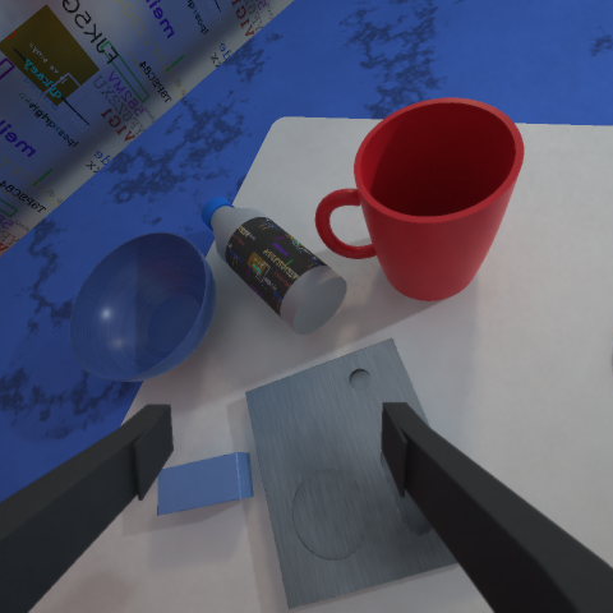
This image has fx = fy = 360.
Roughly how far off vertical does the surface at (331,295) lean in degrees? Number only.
0
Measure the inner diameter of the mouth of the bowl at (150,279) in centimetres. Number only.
12.5
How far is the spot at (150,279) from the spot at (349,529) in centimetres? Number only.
26.5
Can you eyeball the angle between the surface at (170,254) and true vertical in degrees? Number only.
30
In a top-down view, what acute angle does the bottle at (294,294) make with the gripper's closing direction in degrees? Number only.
48
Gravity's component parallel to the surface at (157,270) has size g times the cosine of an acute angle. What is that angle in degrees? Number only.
42
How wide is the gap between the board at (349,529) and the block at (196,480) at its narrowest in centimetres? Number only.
1.0
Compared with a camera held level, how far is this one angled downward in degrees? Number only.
62
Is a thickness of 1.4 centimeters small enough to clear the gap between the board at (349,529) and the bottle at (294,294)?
Yes.
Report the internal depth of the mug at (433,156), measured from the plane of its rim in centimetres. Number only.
10.7
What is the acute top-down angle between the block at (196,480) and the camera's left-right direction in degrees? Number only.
11
